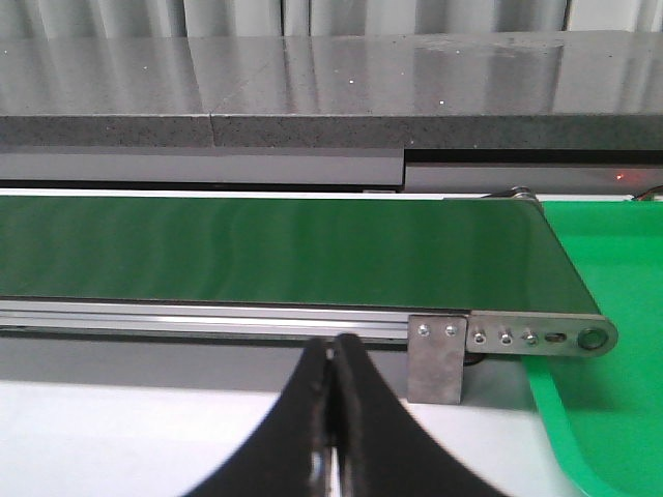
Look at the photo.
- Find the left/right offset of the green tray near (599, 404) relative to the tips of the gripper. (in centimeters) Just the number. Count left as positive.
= -16.5
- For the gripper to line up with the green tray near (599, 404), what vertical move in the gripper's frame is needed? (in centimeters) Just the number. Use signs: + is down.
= 14.0
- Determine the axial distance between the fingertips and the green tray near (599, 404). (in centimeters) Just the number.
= 16.8
